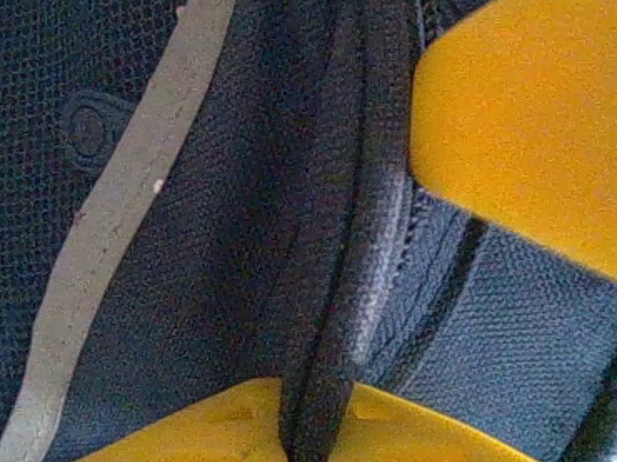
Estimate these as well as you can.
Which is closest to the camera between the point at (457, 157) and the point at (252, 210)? The point at (457, 157)
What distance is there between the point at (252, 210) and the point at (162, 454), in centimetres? ~4.1 cm
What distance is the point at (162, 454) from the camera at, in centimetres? ~7.2 cm
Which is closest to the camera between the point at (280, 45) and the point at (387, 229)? The point at (387, 229)
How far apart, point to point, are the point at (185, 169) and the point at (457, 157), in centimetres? ~5.5 cm
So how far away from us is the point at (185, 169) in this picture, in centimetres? ~10.6 cm
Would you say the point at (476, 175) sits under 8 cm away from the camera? Yes
